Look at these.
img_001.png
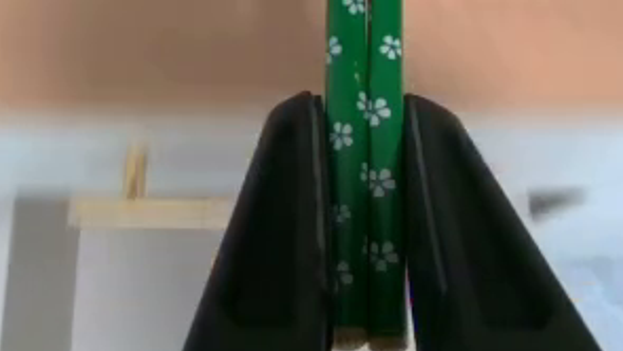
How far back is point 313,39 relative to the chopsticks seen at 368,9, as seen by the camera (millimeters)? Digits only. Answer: 47
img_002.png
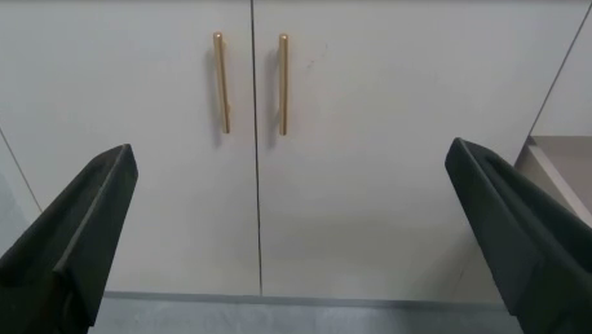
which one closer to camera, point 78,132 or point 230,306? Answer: point 78,132
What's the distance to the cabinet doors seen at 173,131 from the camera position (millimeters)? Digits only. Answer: 620
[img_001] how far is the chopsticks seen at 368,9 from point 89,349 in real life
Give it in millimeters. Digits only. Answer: 480
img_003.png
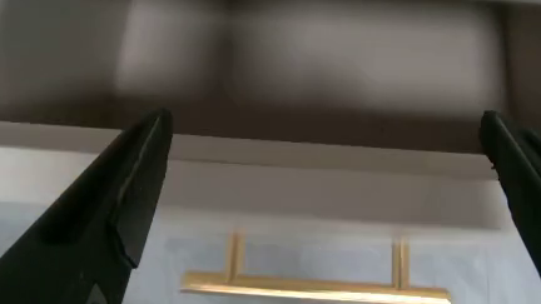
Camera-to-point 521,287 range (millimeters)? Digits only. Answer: 591
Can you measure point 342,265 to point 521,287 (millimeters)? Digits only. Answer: 267
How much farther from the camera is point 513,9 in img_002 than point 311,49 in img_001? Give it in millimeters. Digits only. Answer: 321
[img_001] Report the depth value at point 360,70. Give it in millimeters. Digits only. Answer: 145
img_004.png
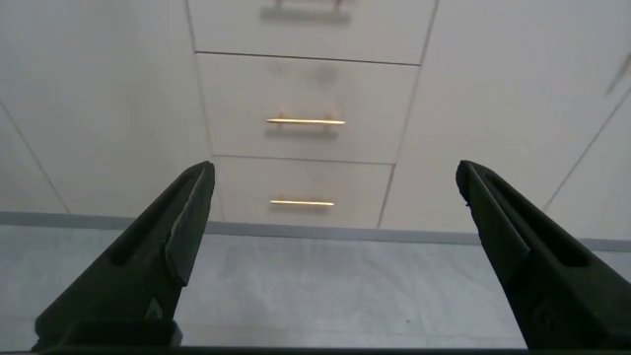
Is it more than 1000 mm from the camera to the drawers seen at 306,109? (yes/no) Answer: no
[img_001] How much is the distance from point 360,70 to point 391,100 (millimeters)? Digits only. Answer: 9
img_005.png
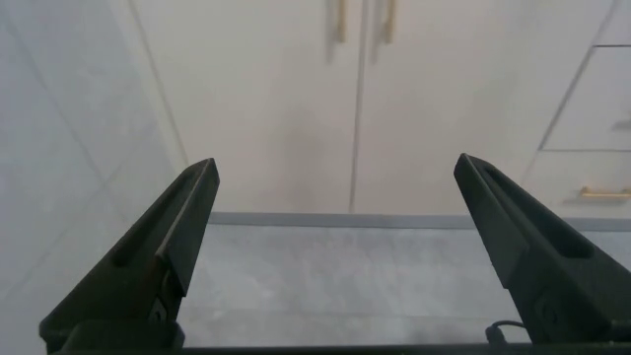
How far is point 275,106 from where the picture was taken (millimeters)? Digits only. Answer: 656
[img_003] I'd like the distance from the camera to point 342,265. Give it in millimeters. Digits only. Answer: 617
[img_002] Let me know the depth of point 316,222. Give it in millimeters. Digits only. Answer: 751
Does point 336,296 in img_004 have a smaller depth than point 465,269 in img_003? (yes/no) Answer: no
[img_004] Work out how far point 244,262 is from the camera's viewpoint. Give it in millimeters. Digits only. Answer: 841
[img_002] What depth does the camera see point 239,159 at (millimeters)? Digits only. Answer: 657
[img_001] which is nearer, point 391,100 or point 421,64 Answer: point 391,100
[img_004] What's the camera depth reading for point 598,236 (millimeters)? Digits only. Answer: 840
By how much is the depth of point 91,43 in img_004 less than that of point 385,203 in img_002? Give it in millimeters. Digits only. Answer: 182
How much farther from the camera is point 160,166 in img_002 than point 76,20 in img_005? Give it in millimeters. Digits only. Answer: 180
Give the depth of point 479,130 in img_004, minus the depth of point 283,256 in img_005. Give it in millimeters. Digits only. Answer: -241
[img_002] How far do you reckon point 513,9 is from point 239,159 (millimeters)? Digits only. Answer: 410
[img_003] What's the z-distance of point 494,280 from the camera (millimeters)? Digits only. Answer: 596
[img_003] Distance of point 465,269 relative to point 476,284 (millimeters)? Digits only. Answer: 26
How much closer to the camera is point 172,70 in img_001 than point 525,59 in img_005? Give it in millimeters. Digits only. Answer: 382
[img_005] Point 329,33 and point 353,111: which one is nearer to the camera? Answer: point 329,33
